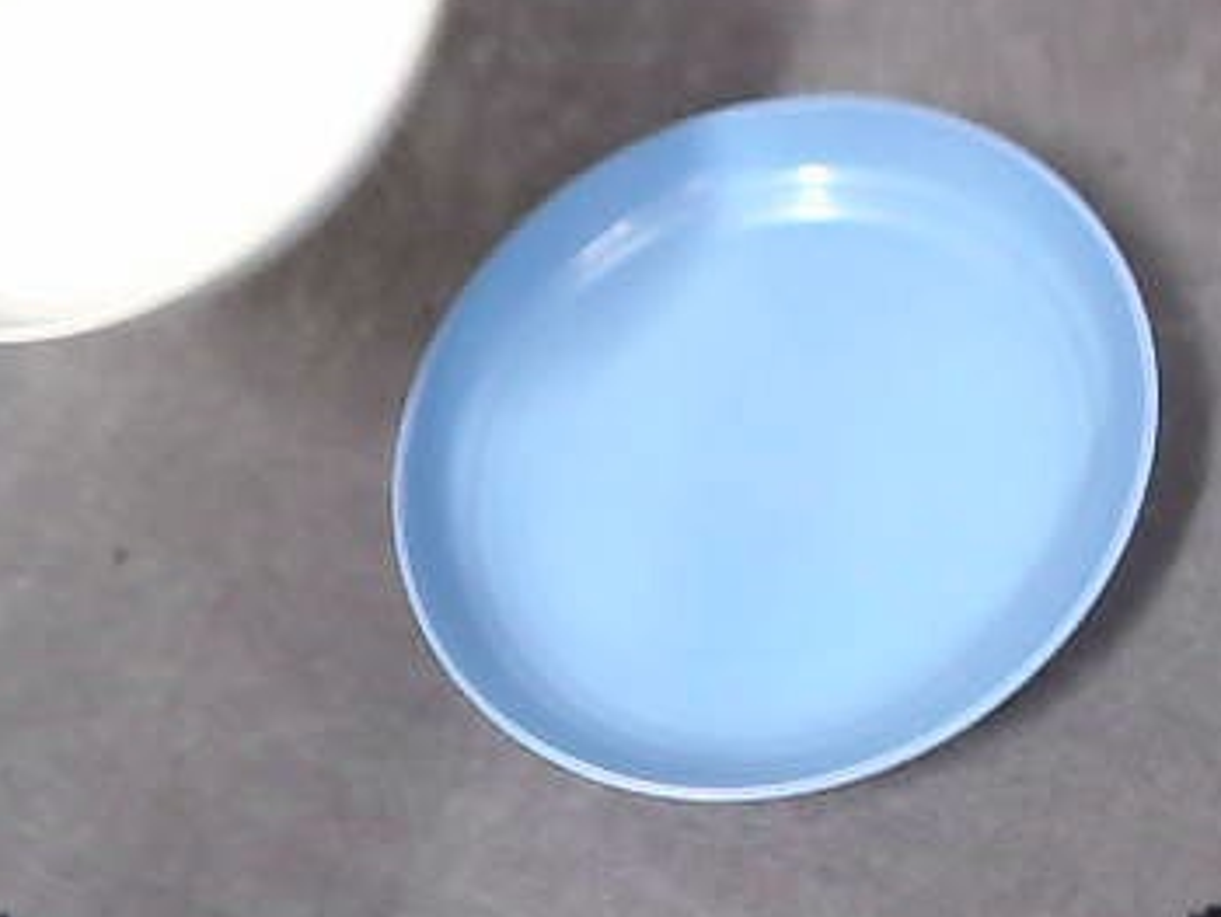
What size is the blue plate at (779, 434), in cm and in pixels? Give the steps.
True size ≈ 19.6 cm
Opposite edges: (499, 726), (1052, 173)
Size in the image = sqrt((1052 - 499)^2 + (726 - 173)^2) = 782 px
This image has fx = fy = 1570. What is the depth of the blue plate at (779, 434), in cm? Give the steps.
Distance = focal length * true size / size in the image = 1570 * 19.6 / 782 = 39.4 cm
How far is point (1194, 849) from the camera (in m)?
0.352
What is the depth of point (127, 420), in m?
0.503
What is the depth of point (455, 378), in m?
0.442
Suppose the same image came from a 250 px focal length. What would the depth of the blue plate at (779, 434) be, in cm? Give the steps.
Distance = focal length * true size / size in the image = 250 * 19.6 / 782 = 6.3 cm
